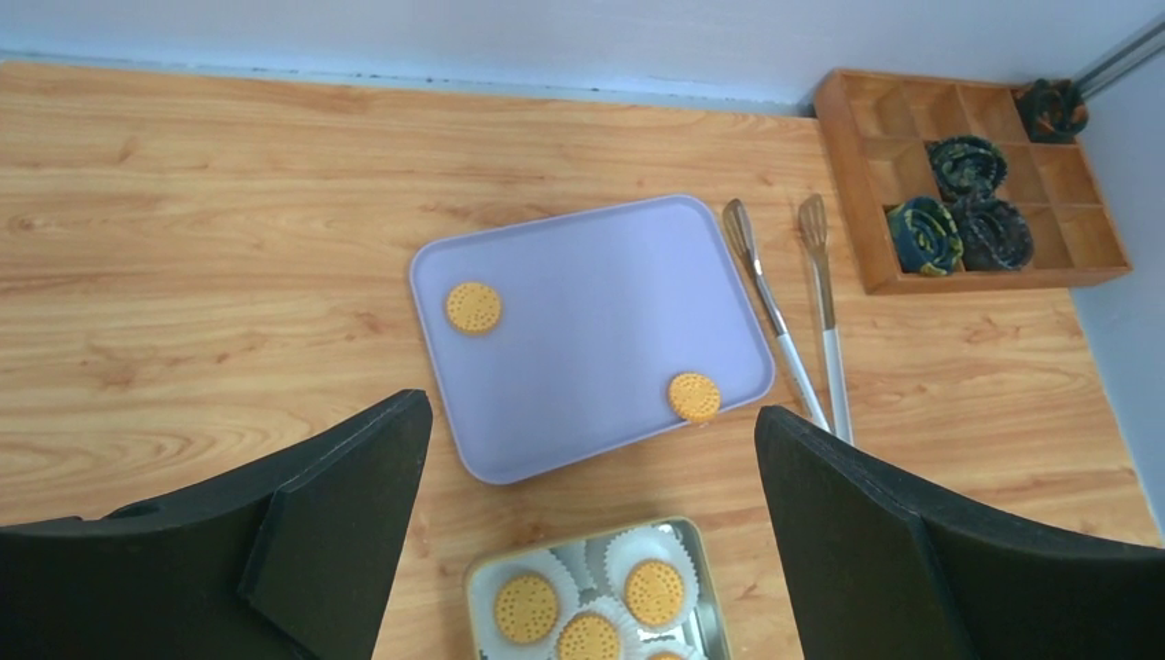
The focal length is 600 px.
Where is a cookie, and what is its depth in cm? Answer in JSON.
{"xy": [471, 301], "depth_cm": 51.8}
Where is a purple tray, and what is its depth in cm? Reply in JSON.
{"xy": [613, 278], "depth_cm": 56.7}
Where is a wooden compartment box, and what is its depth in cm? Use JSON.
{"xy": [888, 113], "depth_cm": 71.2}
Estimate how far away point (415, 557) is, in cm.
45.5
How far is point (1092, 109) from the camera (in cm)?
74.2
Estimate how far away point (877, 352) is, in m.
0.624
